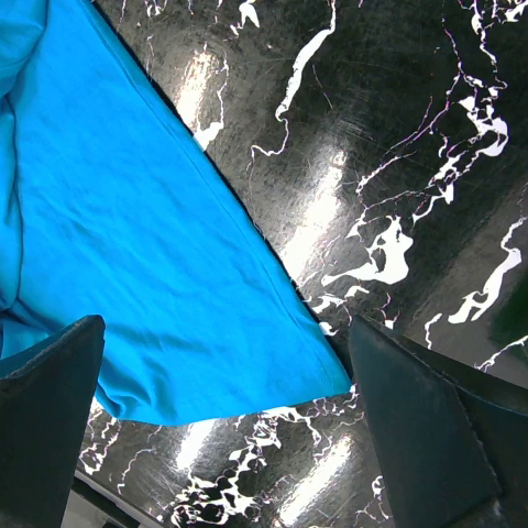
[INFO] TCP approach offset of the teal cloth at pixel x=73, y=200: 14.9 centimeters.
[INFO] required lateral move for the teal cloth at pixel x=73, y=200: Left.
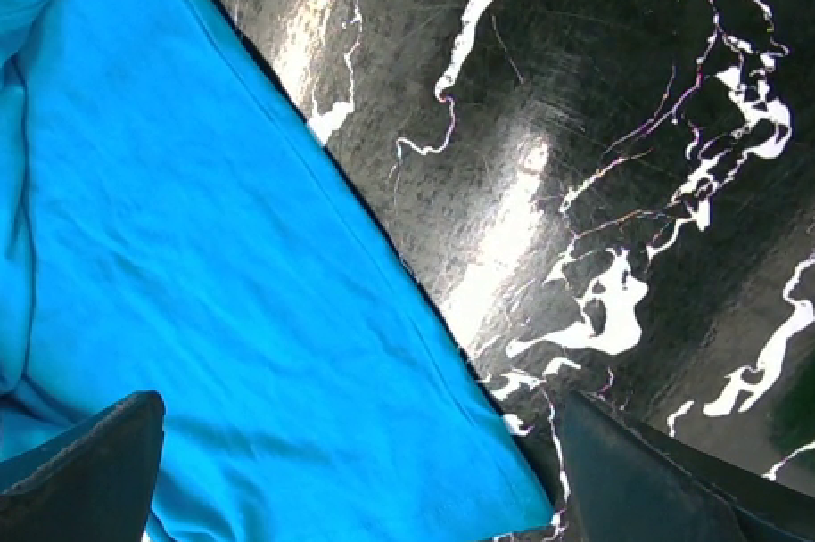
[INFO] TCP approach offset of the teal cloth at pixel x=113, y=218: 15.1 centimeters.
[INFO] required lateral move for the teal cloth at pixel x=113, y=218: Left.
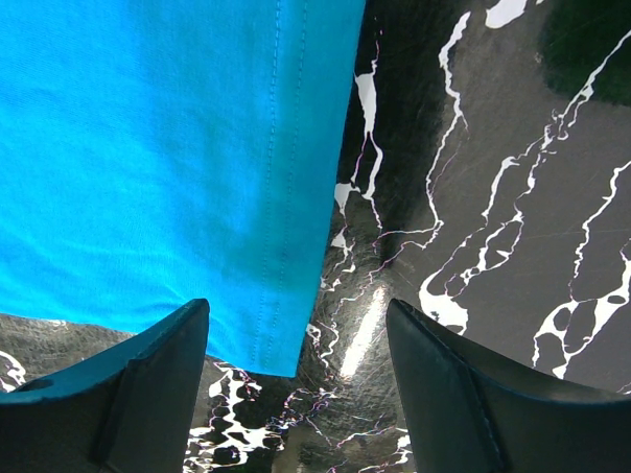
[INFO] TCP approach offset of the teal cloth at pixel x=152, y=141: 2.7 centimeters.
[INFO] required lateral move for the teal cloth at pixel x=152, y=141: Left.
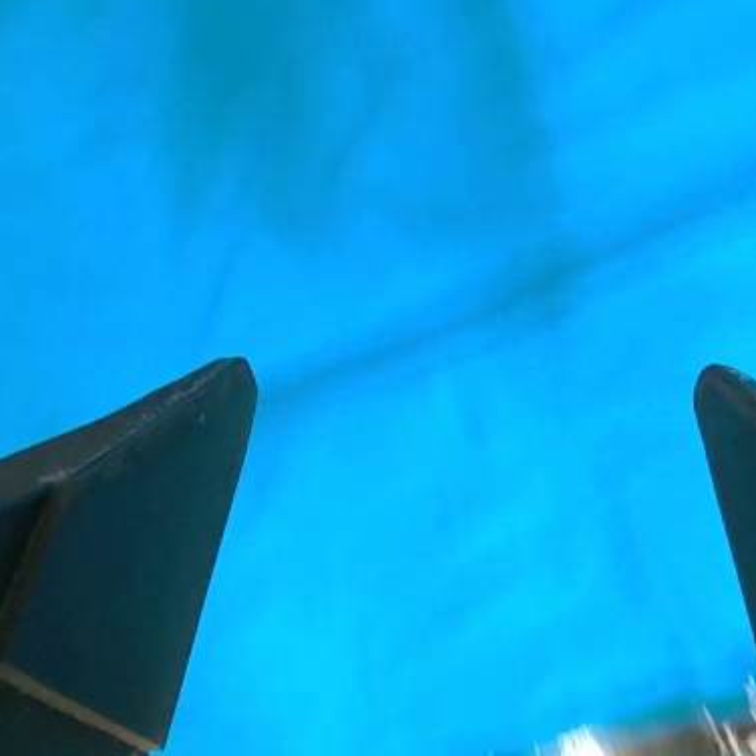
[INFO] TCP approach offset of the cloth at pixel x=594, y=93: 8.8 centimeters.
[INFO] required lateral move for the cloth at pixel x=594, y=93: Right.
